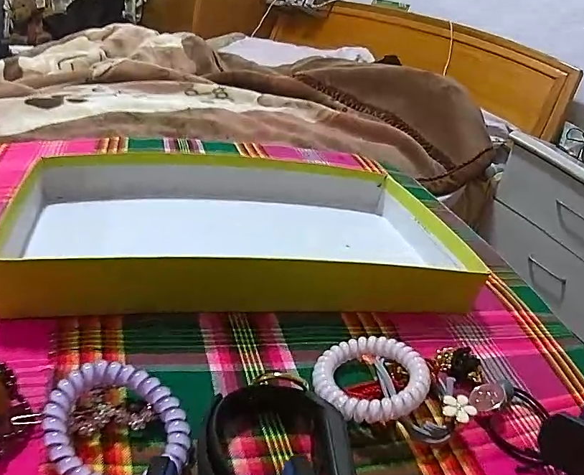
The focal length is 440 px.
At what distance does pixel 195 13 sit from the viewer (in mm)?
1884

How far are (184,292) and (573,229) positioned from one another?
0.887 metres

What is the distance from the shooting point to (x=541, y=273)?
868mm

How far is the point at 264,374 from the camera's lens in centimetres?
18.7

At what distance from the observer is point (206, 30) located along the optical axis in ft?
6.388

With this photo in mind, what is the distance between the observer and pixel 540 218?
863 millimetres

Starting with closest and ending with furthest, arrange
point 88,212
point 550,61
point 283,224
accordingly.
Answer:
1. point 88,212
2. point 283,224
3. point 550,61

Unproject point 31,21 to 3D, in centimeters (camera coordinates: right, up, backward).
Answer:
(-131.9, 130.5, -192.3)

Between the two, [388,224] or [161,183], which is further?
[388,224]

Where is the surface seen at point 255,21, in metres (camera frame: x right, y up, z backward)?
(-0.141, 1.102, -2.032)

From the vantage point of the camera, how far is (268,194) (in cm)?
35.9

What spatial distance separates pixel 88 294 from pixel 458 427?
6.98 inches

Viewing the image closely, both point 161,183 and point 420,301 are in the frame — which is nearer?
point 420,301

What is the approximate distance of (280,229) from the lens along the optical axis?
0.313 m

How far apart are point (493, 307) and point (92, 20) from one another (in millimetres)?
2556

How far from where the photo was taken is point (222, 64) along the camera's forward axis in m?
1.429

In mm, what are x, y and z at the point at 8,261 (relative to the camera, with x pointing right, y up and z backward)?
(-124, -4, -166)

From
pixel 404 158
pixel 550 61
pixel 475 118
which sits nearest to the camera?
pixel 404 158

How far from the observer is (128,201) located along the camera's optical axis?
1.015ft

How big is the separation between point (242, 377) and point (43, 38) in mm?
2442

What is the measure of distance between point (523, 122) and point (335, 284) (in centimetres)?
125.3

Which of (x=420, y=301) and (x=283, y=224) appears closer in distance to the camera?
(x=420, y=301)

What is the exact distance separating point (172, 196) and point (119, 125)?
432 millimetres
